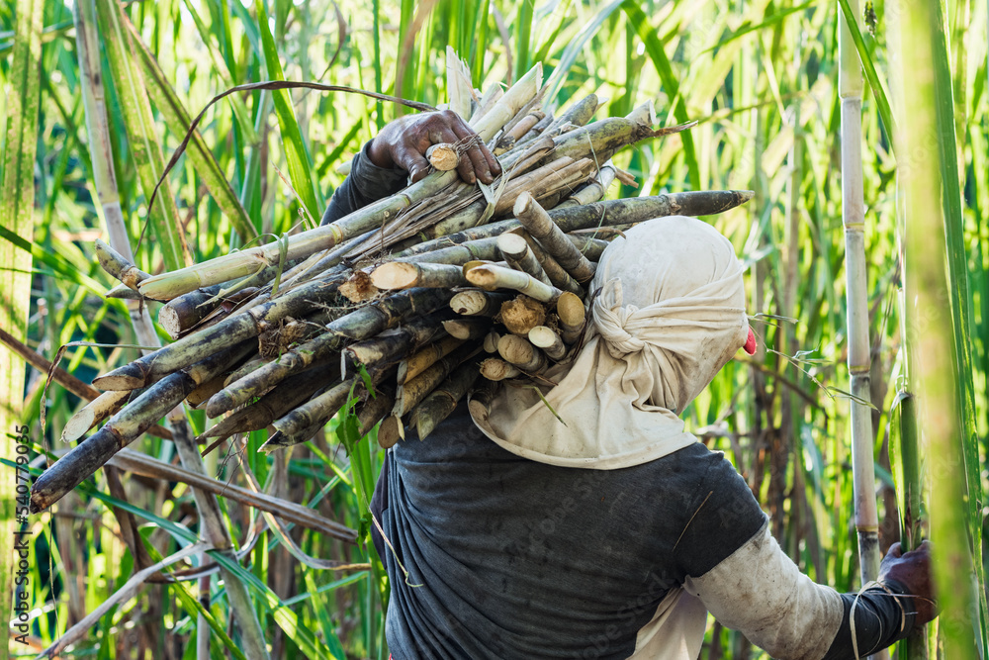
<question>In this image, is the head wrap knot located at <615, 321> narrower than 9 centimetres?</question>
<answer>yes</answer>
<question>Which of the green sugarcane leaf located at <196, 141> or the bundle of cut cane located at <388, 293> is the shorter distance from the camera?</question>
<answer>the bundle of cut cane</answer>
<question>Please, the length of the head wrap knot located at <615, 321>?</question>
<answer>approx. 9 centimetres</answer>
